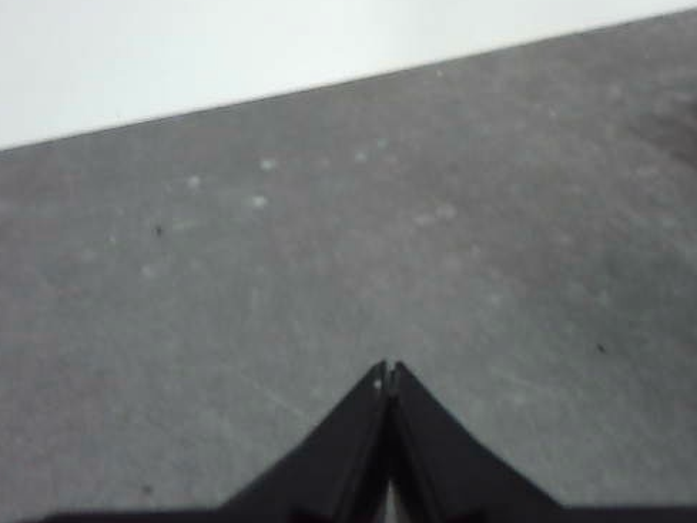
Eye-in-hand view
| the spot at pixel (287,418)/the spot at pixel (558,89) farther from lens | the spot at pixel (558,89) |
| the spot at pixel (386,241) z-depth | 17.2 inches |
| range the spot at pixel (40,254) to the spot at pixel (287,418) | 11.0 inches |
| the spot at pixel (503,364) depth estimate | 12.5 inches |
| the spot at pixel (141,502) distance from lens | 11.1 inches |
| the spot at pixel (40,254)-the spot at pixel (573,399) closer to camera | the spot at pixel (573,399) |
